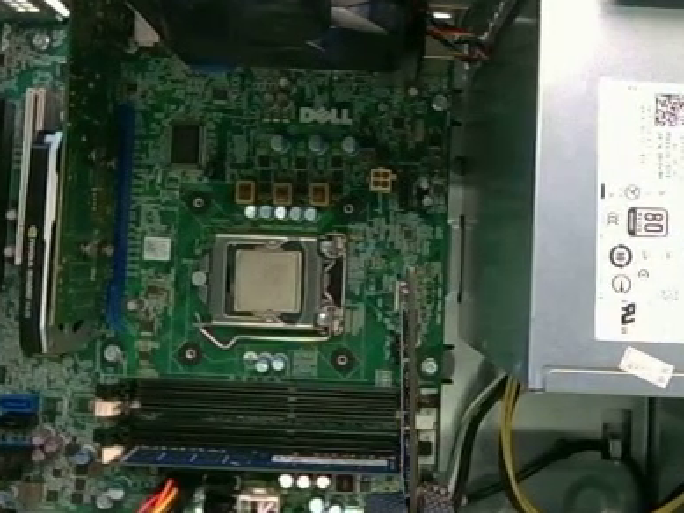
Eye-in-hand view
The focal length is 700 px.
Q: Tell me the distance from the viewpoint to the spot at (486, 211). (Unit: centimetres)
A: 29.0 centimetres
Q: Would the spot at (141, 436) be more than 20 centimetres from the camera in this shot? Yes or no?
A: yes
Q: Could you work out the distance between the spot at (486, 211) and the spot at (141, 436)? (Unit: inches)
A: 7.7 inches
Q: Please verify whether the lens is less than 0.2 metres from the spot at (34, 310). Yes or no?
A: no
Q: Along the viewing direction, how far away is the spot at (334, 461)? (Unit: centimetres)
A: 33.5 centimetres
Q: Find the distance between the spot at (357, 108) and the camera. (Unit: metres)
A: 0.348 metres
